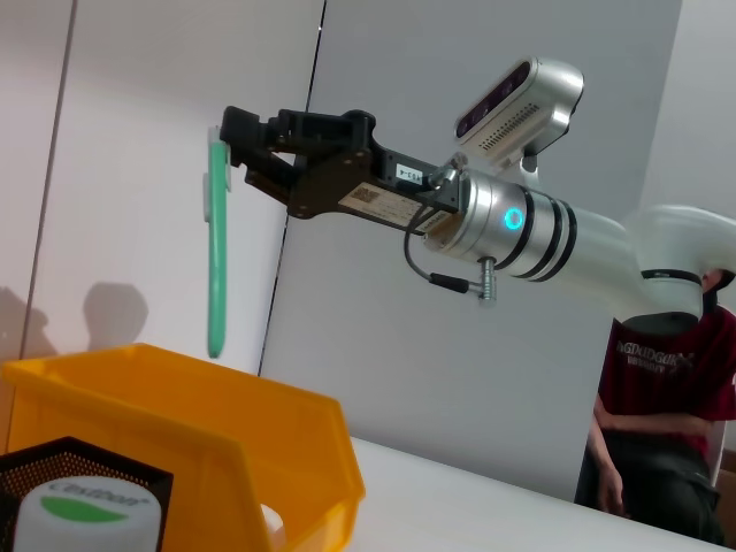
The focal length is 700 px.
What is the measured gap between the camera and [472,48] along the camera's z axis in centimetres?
77.7

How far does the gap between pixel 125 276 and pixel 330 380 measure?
1.047 feet

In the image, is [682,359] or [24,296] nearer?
[24,296]

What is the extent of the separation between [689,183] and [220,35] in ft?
6.777

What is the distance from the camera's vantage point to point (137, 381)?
0.564m

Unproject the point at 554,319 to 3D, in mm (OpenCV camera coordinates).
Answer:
(210, 44, 761)

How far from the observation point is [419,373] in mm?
804

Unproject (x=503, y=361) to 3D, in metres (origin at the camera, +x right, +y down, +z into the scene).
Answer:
(0.158, 0.092, 0.777)

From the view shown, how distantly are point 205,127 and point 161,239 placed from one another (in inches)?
4.50

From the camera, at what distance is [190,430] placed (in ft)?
1.319

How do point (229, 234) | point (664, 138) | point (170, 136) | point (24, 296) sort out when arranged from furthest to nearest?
point (664, 138) → point (229, 234) → point (170, 136) → point (24, 296)

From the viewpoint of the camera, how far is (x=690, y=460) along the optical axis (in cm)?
168.2

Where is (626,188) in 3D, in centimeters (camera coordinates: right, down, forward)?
(27.8, -9.5, 73.9)

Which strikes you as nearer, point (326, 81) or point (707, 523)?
point (326, 81)

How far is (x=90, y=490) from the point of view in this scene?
17.4 centimetres

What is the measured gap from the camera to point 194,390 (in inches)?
21.61

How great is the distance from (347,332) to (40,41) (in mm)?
469

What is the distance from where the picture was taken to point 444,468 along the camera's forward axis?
0.762 meters

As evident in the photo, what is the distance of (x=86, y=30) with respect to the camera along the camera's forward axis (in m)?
0.499

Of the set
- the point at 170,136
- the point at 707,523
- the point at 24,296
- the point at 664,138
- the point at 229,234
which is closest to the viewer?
the point at 24,296

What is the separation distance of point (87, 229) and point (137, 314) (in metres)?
0.104

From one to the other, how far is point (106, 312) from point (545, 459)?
1.577 feet

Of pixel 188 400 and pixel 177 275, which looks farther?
pixel 177 275
